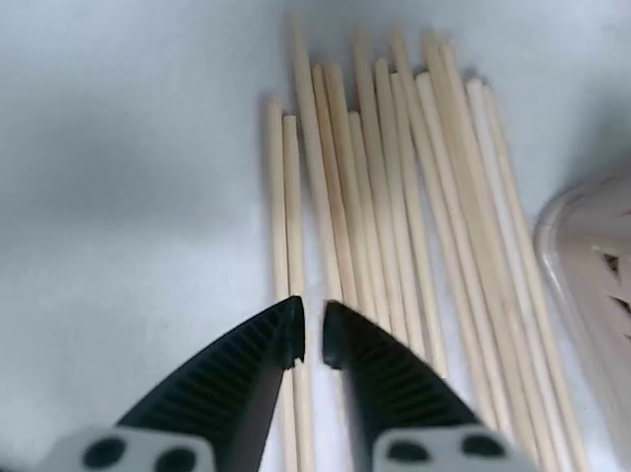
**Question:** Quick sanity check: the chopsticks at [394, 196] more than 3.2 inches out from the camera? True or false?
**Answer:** True

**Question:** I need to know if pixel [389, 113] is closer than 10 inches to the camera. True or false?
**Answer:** True

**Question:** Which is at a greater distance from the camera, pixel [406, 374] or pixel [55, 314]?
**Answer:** Pixel [55, 314]

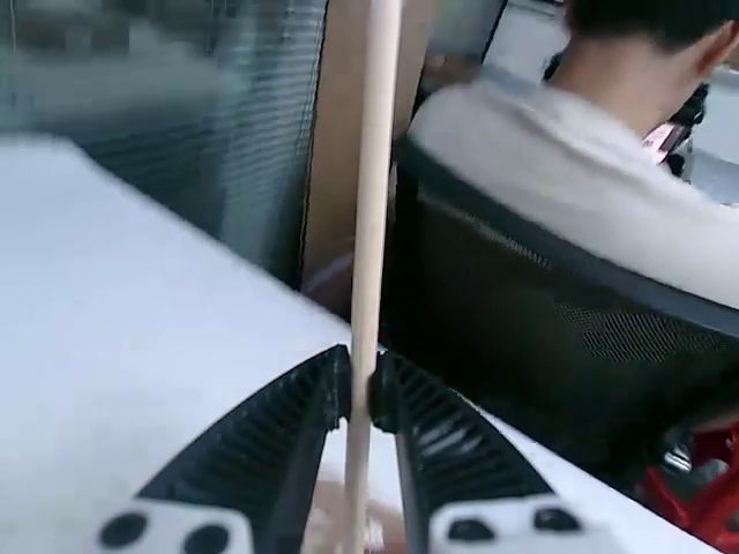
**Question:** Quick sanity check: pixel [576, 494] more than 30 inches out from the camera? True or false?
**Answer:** False

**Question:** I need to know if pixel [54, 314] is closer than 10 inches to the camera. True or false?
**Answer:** False

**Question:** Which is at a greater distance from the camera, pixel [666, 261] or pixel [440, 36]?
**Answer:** Pixel [440, 36]

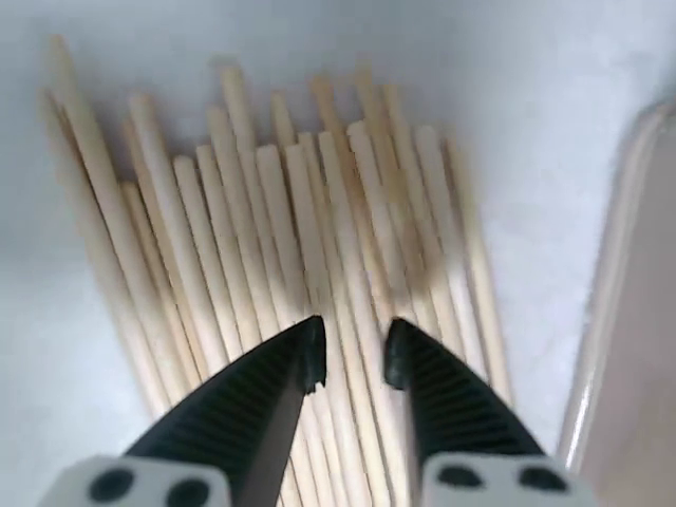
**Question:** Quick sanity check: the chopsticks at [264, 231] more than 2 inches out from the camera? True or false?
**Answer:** True

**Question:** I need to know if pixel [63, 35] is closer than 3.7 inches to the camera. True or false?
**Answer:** False

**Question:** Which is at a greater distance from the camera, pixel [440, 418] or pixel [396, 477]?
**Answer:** Pixel [396, 477]

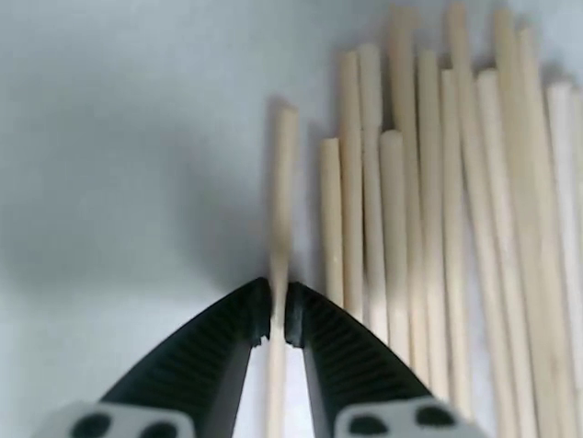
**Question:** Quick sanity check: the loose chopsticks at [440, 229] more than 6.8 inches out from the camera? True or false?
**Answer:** False

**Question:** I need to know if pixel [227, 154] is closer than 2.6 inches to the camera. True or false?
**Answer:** False

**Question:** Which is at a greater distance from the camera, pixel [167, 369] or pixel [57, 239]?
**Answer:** Pixel [57, 239]

